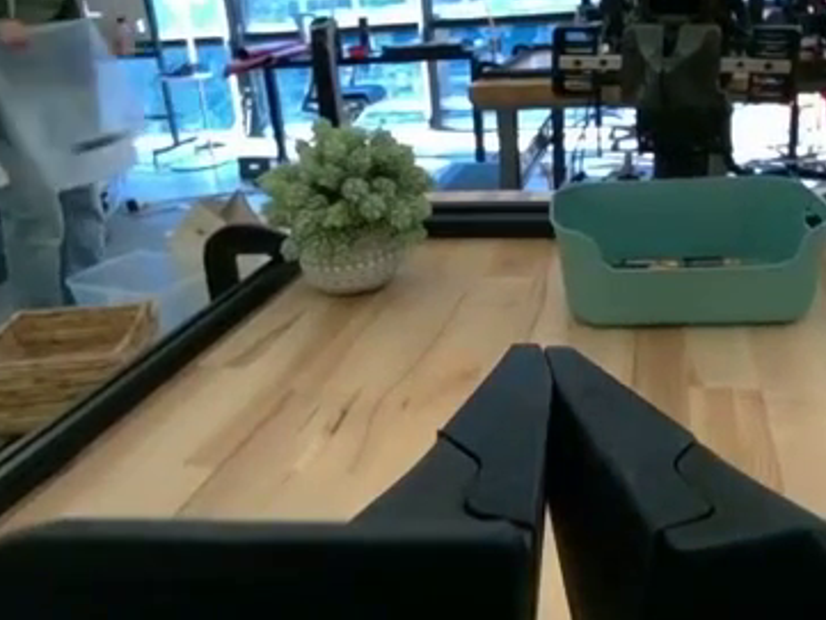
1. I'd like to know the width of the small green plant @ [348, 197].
Approximately 12.7 centimeters
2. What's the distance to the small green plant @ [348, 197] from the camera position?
Approximately 58.2 centimeters
